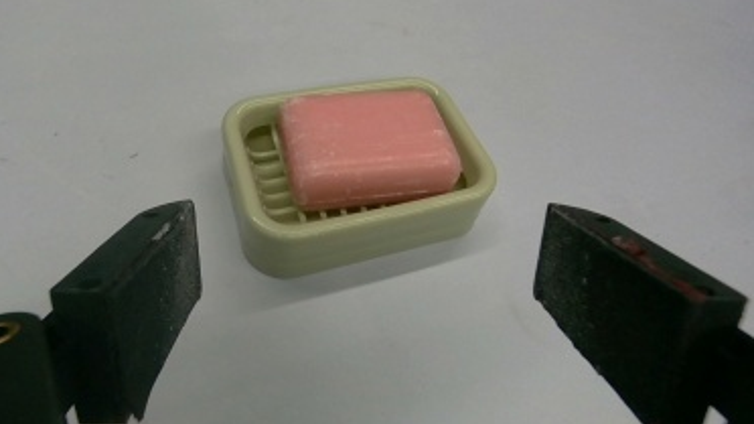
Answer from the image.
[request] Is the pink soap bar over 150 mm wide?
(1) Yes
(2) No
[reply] (2) No
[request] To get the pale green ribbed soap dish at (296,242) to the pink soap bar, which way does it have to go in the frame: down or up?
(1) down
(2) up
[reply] (2) up
